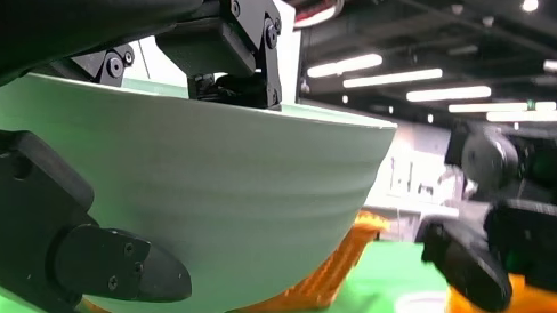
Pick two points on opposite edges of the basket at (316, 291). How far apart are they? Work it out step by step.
Physical size ≈ 12.0 cm
Edges: (277, 312), (387, 224)
Size in the image = sqrt((387 - 277)^2 + (312 - 224)^2) = 141 px
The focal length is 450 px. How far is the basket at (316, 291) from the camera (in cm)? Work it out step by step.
Depth = focal length * physical size / size in the image = 450 * 12.0 / 141 = 38.3 cm
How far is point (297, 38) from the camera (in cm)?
138.2
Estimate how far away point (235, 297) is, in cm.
17.2
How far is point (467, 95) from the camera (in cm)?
505.7
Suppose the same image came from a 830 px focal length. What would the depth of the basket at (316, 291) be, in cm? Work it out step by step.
Depth = focal length * physical size / size in the image = 830 * 12.0 / 141 = 70.6 cm
